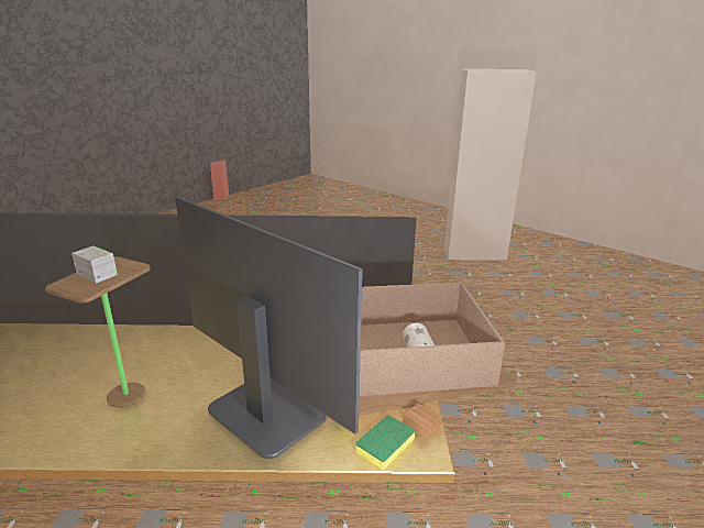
### Which one is closer to the lens, the sponge at (x=385, y=441) or the point at (x=432, y=323), in this image?
The sponge at (x=385, y=441).

### Compute the depth of the monitor at (x=276, y=327) in camera coordinates.
93.0 cm.

### What's the depth to the box at (x=95, y=264)?
95.2 cm.

### What is the direct line distance between the box at (x=95, y=264) and the point at (x=18, y=310)?
103.9 cm.

### What's farther from the viewpoint: the point at (x=398, y=312) or the block at (x=421, y=420)?
The point at (x=398, y=312).

### What's farther from the viewpoint: the point at (x=399, y=342) or the point at (x=18, y=310)?
The point at (x=18, y=310).

